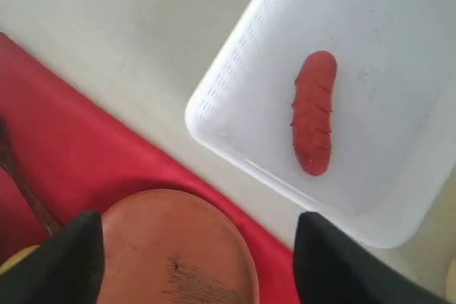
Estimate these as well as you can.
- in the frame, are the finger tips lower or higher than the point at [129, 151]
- Lower.
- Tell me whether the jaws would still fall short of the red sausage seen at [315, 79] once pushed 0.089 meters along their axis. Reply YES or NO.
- YES.
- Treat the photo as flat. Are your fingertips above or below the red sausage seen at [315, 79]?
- Below.
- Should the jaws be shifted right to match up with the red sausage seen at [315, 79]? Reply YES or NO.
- YES.
